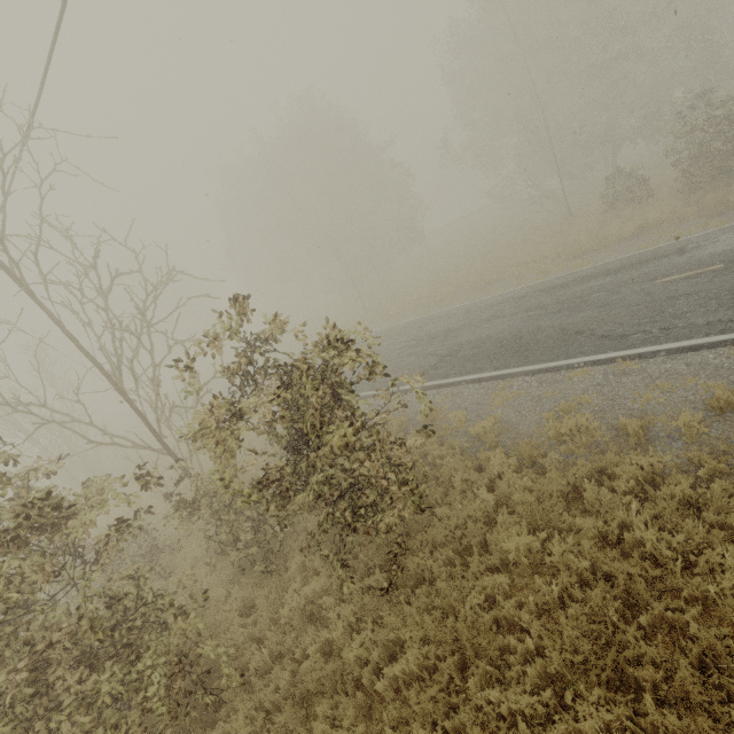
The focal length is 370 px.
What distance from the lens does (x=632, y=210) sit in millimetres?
18219

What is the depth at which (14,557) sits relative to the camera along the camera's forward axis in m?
4.47

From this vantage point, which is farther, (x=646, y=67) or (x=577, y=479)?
(x=646, y=67)

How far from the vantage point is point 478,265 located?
77.1 ft

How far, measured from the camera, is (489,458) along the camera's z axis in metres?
8.05

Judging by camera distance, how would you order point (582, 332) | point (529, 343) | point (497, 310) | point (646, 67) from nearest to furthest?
point (582, 332) < point (529, 343) < point (497, 310) < point (646, 67)

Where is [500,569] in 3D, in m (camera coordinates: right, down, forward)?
(2.20, 3.33, 6.04)

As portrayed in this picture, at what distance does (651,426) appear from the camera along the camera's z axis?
6941 mm

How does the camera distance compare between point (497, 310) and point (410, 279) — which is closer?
point (497, 310)

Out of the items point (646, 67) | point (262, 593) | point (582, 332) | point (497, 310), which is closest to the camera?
point (262, 593)

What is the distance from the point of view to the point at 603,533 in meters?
5.77

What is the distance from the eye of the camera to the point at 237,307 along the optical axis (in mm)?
4668

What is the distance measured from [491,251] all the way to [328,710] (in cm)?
2520

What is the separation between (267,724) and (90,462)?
20482mm

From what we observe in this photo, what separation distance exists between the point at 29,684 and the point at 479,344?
12721 mm

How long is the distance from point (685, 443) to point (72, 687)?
9836 millimetres

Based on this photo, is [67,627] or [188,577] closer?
[67,627]

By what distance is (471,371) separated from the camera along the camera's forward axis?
11.8m

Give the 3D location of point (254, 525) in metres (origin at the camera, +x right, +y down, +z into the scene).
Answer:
(-2.60, 3.66, 8.45)
